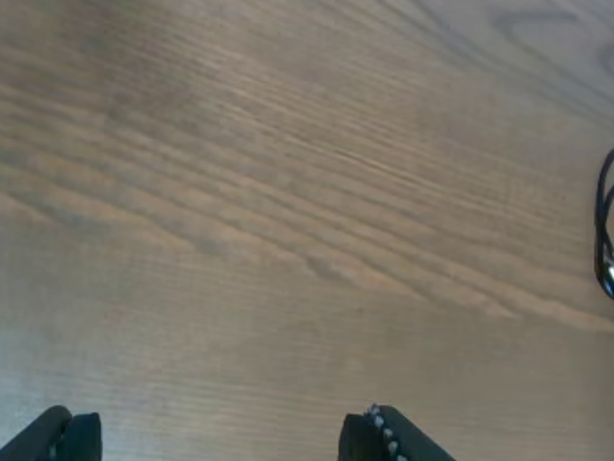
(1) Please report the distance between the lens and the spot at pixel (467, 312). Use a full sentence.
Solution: The range from the camera to the spot at pixel (467, 312) is 47.0 cm.
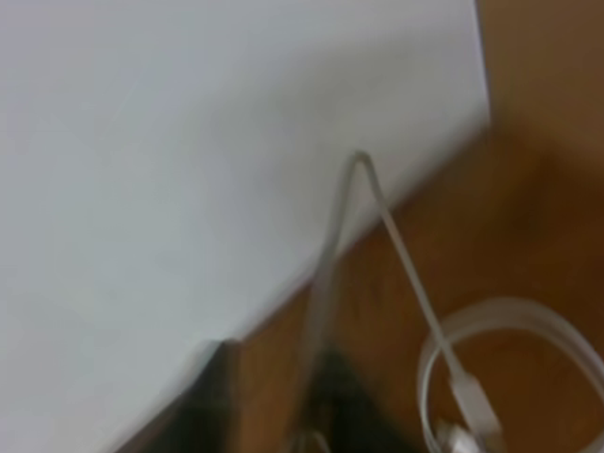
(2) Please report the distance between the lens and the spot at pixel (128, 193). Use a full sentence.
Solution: The range from the camera to the spot at pixel (128, 193) is 25.1 cm.
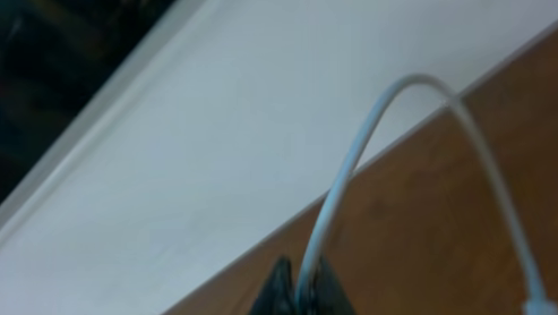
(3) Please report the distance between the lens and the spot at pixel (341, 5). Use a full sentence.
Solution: The range from the camera to the spot at pixel (341, 5) is 41.9 cm.
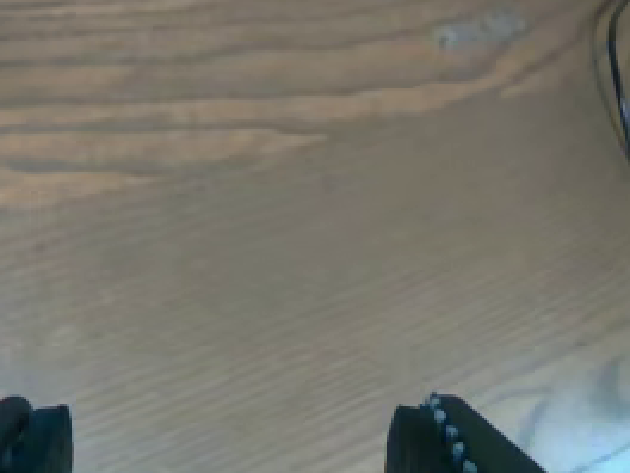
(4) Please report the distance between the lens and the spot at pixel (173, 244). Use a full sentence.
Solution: The range from the camera to the spot at pixel (173, 244) is 35.1 cm.
